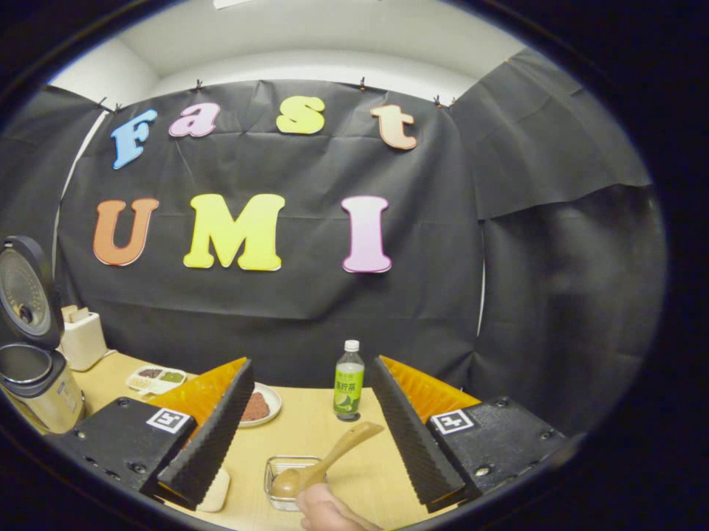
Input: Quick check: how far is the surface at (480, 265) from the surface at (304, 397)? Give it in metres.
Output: around 0.794 m
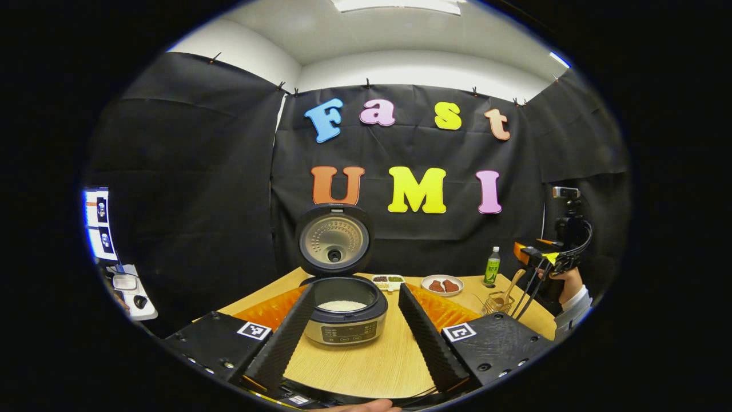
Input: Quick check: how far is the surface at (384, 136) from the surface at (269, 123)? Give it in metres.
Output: around 0.768 m
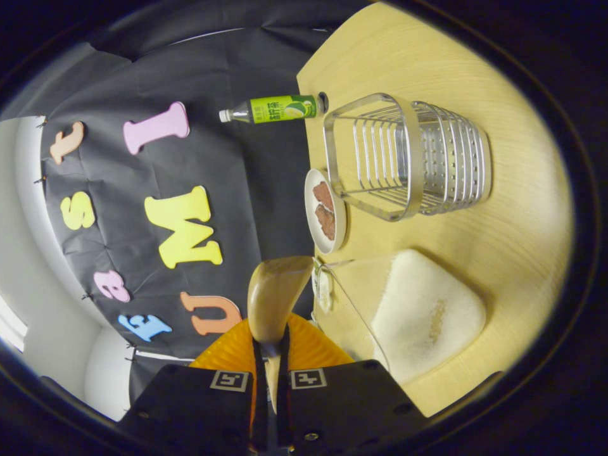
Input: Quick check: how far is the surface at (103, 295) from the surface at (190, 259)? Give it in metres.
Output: around 0.699 m
